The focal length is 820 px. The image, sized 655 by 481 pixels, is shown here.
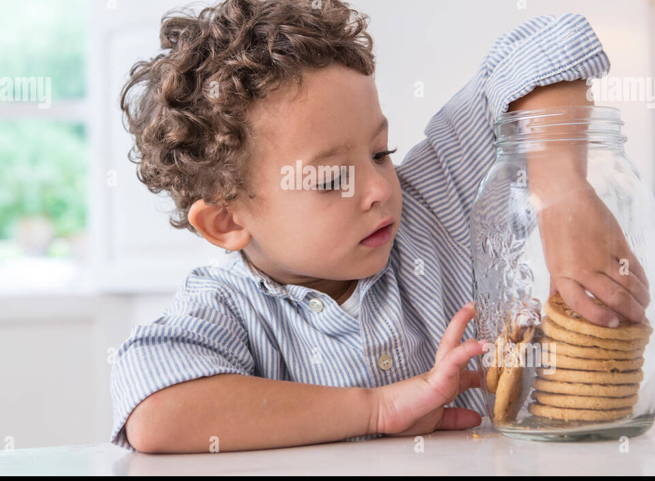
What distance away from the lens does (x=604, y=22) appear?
8.61 ft

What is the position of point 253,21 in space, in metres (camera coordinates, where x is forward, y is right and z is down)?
(0.81, -0.07, -0.22)

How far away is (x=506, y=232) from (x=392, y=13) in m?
1.98

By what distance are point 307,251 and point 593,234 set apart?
265 millimetres

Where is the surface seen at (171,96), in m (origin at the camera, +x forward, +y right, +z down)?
(0.80, -0.15, -0.14)

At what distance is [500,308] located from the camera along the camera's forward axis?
0.60 metres

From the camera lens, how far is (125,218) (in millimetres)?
2311

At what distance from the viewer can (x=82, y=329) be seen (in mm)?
2559

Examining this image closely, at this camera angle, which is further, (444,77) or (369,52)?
(444,77)

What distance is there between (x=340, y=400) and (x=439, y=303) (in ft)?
0.67

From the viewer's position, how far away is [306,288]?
0.77 metres

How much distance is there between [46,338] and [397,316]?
6.64 ft

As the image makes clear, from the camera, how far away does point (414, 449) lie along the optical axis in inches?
22.8

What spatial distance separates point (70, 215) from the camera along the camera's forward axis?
2.72 meters

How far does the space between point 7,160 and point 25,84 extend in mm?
256

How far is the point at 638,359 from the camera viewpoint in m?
0.55

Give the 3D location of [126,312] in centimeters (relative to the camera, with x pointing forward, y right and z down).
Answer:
(253, -62, 22)

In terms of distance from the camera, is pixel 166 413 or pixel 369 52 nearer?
pixel 166 413

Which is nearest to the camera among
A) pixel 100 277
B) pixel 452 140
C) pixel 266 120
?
pixel 266 120

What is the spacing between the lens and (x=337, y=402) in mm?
632

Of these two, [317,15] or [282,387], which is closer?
[282,387]

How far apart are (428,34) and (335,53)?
1.80 m

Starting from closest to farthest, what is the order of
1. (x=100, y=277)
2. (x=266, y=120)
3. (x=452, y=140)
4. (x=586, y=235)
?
(x=586, y=235), (x=266, y=120), (x=452, y=140), (x=100, y=277)
